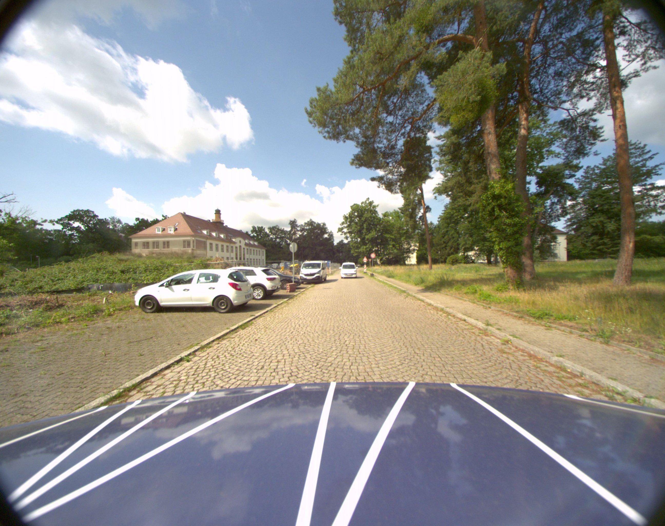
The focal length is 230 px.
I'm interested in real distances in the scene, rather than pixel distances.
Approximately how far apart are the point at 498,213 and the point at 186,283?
40.7 feet

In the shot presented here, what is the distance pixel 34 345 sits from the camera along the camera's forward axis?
510 centimetres

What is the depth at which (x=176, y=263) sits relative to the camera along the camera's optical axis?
2054cm

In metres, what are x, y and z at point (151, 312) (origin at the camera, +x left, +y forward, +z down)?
(6.08, 7.78, 1.58)

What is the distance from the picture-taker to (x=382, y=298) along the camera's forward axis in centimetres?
1107

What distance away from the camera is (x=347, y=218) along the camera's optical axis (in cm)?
5938

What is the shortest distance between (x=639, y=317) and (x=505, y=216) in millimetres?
4710

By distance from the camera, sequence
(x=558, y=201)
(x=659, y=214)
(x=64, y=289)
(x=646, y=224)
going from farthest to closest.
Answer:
1. (x=646, y=224)
2. (x=659, y=214)
3. (x=558, y=201)
4. (x=64, y=289)

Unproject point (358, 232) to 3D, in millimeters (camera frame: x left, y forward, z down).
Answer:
(-6374, 60446, -8695)

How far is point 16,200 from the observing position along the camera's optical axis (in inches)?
1747

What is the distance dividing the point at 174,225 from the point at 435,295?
68431mm

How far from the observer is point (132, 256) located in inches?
886

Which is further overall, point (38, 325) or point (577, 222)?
point (577, 222)

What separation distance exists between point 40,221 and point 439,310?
73507mm

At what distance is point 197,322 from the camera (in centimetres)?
722

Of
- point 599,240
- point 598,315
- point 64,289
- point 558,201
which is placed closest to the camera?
point 598,315

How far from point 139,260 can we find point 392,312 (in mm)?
24794

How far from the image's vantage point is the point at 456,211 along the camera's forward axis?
4791 cm

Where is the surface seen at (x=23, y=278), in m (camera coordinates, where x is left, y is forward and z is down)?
(24.26, 18.26, 0.97)

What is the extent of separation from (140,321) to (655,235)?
9027 cm

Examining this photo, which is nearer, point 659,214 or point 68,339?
point 68,339

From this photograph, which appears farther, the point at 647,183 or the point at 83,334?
the point at 647,183

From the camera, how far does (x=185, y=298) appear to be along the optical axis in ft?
25.6
